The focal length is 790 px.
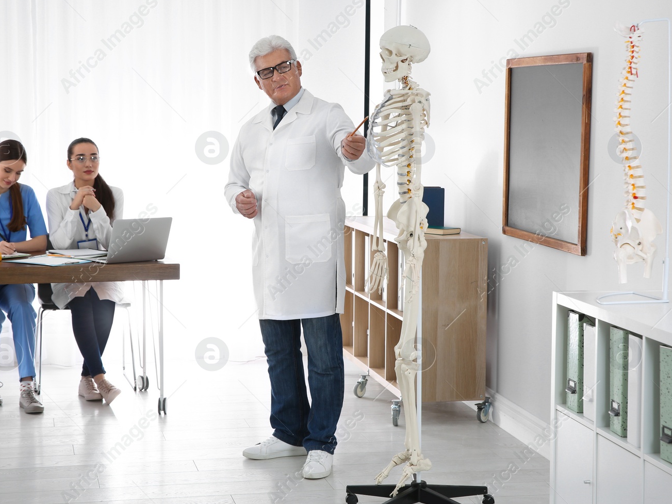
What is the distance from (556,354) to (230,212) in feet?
9.13

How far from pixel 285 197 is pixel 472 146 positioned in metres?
1.29

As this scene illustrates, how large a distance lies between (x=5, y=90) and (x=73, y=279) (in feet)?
6.06

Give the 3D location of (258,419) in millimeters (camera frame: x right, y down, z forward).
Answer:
(-361, 782, 3682)

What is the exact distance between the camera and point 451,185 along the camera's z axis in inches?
162

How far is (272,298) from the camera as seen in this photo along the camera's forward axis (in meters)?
2.95

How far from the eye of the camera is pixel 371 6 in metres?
5.12

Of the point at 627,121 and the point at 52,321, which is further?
the point at 52,321

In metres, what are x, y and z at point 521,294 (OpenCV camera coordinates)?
(0.79, 0.18, 3.40)

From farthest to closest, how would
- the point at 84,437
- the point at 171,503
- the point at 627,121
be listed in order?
1. the point at 84,437
2. the point at 171,503
3. the point at 627,121

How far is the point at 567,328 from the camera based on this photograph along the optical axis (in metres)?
2.44

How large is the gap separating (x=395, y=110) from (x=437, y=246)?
120cm

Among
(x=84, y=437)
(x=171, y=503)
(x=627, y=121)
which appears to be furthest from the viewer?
(x=84, y=437)

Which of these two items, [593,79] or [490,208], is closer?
[593,79]

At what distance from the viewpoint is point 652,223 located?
217cm

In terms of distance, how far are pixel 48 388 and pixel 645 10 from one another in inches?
132

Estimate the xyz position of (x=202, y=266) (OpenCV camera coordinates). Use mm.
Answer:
(-825, 93, 4883)

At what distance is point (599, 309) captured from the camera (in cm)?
218

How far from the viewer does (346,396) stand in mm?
4085

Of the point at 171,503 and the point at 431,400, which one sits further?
the point at 431,400

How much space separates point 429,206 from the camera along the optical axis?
3851mm

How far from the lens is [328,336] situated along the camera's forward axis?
2.96 meters

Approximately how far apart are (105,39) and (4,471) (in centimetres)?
271
